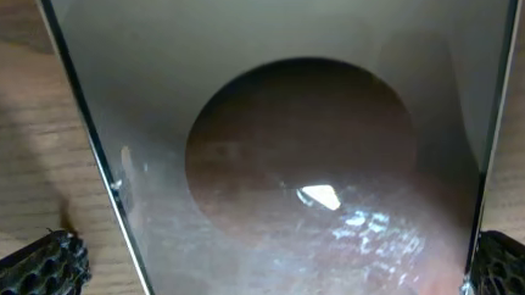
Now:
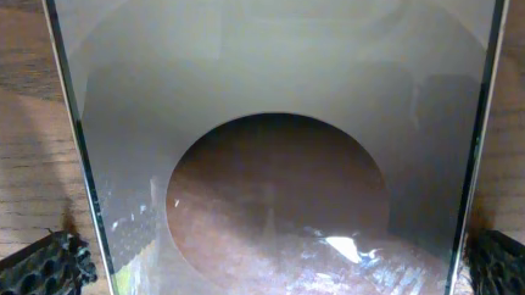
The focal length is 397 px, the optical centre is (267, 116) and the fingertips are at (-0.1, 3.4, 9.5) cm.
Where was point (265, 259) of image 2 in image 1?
[293, 213]
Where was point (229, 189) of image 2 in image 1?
[249, 146]
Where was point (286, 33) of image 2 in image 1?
out of view
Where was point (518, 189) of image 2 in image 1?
out of view
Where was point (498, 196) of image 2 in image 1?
out of view
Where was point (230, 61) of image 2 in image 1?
[241, 5]
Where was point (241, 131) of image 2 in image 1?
[258, 82]
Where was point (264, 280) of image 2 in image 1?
[294, 234]
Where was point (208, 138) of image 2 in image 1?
[223, 95]
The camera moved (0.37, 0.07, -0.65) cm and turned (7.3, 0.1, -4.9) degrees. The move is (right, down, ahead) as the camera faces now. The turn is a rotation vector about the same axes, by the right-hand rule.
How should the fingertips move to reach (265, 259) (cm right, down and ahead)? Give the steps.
In image 1: (293, 213)
Lens distortion: small
With the camera's turn undone = (293, 213) rotated by (-7.3, -0.1, 4.9) degrees = (282, 271)
Parallax in x = 282 - 265 = 17 px
Pixels from centre = 282 - 267 = 15 px
Depth = (focal length × move right - pixels from centre × move ahead) / parallax = (397 × 0.37 - 15 × (-0.65)) / 17 = (146.89 - (-9.75)) / 17 = 156.64 / 17 = 9.2 cm
Right of the camera = (x - centre x) × depth / focal length = (265 - 267) × 9.2 / 397 = 0.0 cm
Down from the camera = (y - centre y) × depth / focal length = (259 - 116) × 9.2 / 397 = 3.3 cm
Offset = (right, down, depth) - fingertips = (0.0, 3.3, 9.2) - (-0.1, 3.4, 9.5) = (0.1, -0.1, -0.3) cm
Would closing now pinch that exact spot? yes
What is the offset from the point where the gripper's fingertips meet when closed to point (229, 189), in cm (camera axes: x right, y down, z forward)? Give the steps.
In image 1: (249, 146)
Lens distortion: small
With the camera's turn undone = (249, 146) rotated by (-7.3, -0.1, 4.9) degrees = (243, 196)
Parallax in x = 243 - 229 = 14 px
Pixels from centre = 243 - 267 = -24 px
Depth = (focal length × move right - pixels from centre × move ahead) / parallax = (397 × 0.37 - (-24) × (-0.65)) / 14 = (146.89 - 15.6) / 14 = 131.29 / 14 = 9.4 cm
Right of the camera = (x - centre x) × depth / focal length = (229 - 267) × 9.4 / 397 = -0.9 cm
Down from the camera = (y - centre y) × depth / focal length = (189 - 116) × 9.4 / 397 = 1.7 cm
Offset = (right, down, depth) - fingertips = (-0.9, 1.7, 9.4) - (-0.1, 3.4, 9.5) = (-0.8, -1.7, -0.1) cm
Would closing now pinch that exact spot? maybe
